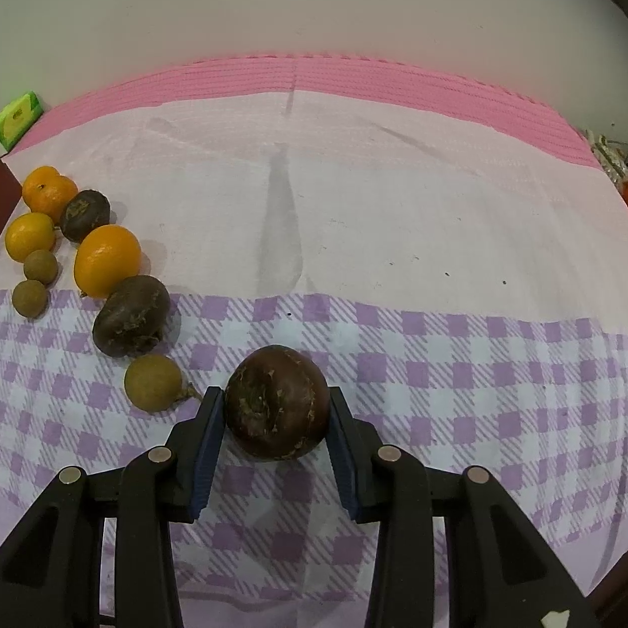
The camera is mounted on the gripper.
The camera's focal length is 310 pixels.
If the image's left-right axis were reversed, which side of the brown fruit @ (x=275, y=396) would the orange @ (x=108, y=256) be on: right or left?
right
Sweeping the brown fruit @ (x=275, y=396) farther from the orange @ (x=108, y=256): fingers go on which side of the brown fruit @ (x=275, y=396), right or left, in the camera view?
left
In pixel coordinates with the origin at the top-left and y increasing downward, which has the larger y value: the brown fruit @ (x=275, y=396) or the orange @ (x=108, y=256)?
the brown fruit
